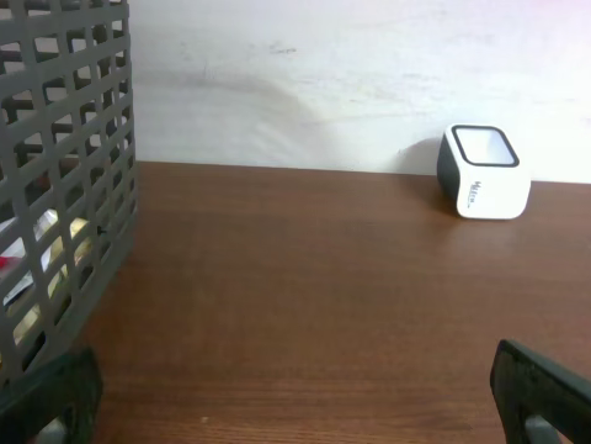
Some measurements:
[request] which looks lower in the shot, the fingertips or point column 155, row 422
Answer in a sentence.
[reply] Point column 155, row 422 is lower in the shot.
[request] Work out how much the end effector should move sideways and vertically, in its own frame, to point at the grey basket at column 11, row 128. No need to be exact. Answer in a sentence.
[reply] It's 14 centimetres left and 3 centimetres up in the gripper's frame.
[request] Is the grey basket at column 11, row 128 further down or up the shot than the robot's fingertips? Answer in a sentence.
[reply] The grey basket at column 11, row 128 is further up in the shot.
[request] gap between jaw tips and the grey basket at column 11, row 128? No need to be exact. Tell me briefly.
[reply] Something like 18 centimetres.
